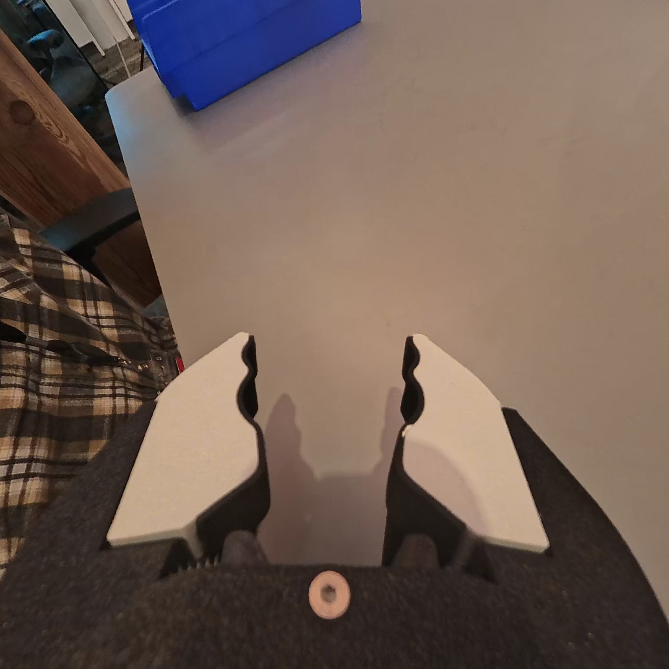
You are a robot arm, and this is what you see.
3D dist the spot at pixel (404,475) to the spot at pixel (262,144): 42.8 cm.
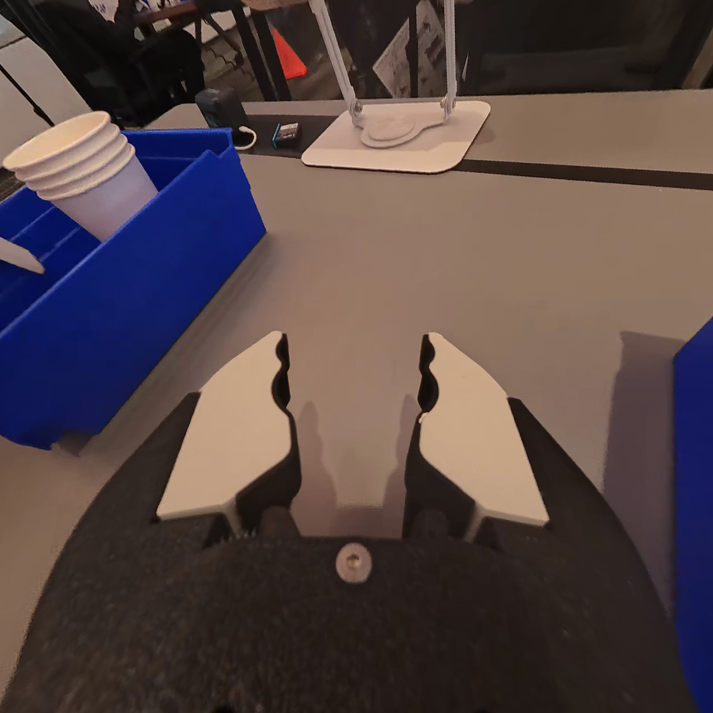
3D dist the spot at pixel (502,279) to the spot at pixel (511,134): 23.2 cm.
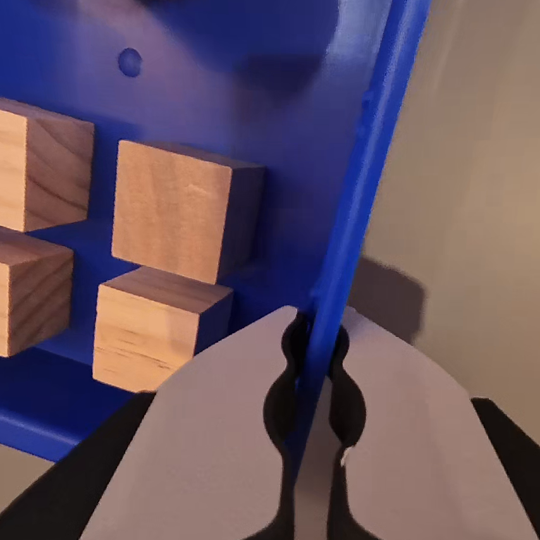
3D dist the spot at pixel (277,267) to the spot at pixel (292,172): 3.5 cm.
